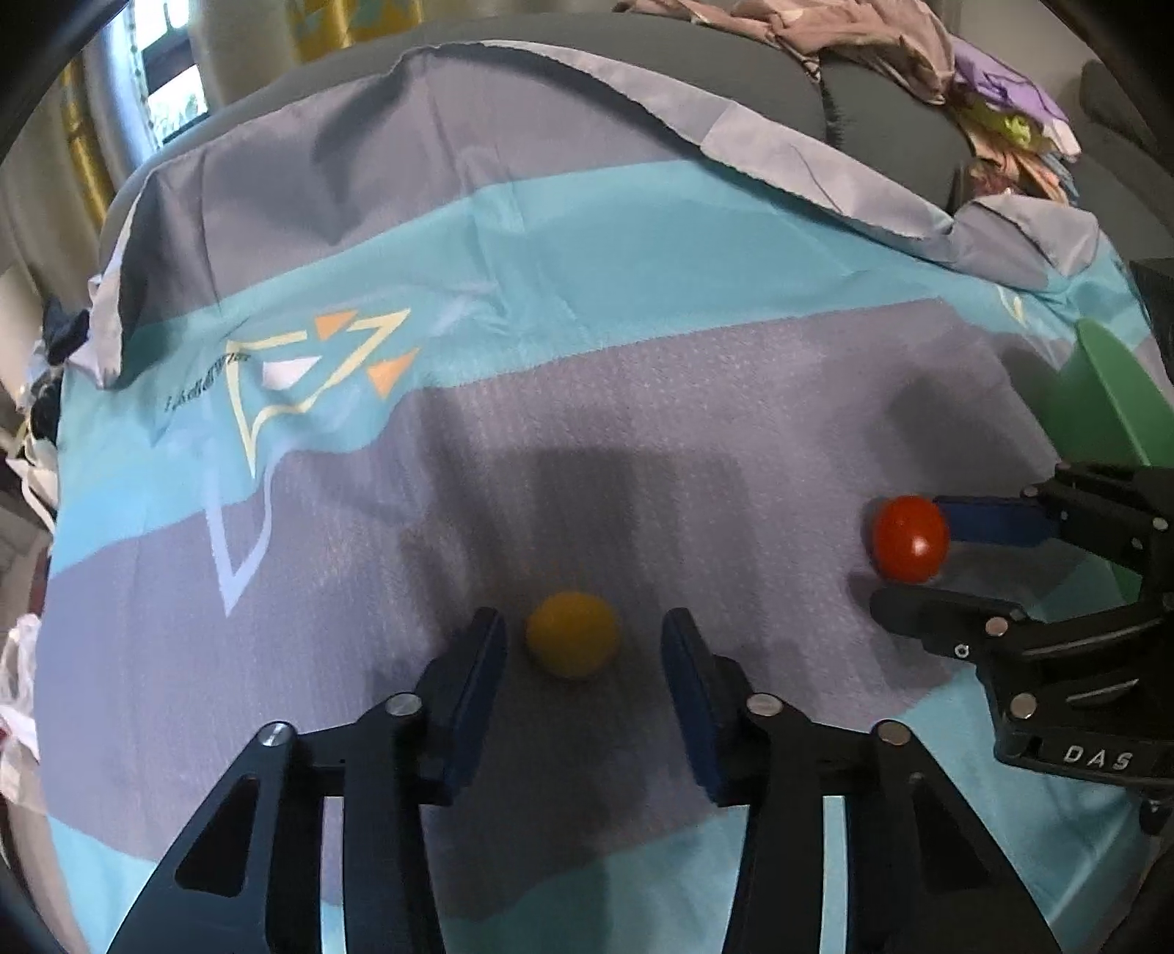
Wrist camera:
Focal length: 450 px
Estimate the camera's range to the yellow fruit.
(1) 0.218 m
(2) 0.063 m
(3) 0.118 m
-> (3) 0.118 m
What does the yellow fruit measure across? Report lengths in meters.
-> 0.027 m.
